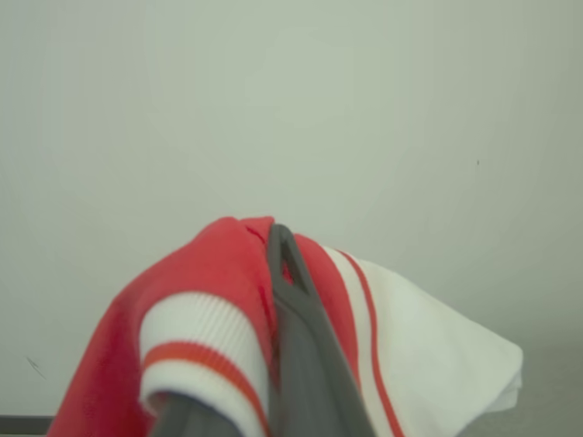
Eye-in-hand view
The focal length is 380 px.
<question>Based on this photo, what's the distance between the spot at [93, 73] and the spot at [95, 215]?
Options: 24.2 centimeters | 90.5 centimeters | 175.2 centimeters | 46.8 centimeters</question>
<answer>24.2 centimeters</answer>
<question>What's the z-distance of the spot at [58, 149] from the camera?
Options: 92.7 centimeters | 62.5 centimeters | 137.5 centimeters | 203.9 centimeters</question>
<answer>62.5 centimeters</answer>
<question>Please compute the straight-line distance between the spot at [141, 261] and the spot at [58, 149].
Options: 24.4 centimeters | 36.6 centimeters</question>
<answer>24.4 centimeters</answer>
<question>How far does the spot at [95, 215] lie from the point of view of this shot?
Options: 234.3 centimeters | 65.9 centimeters | 124.3 centimeters | 35.0 centimeters</question>
<answer>65.9 centimeters</answer>
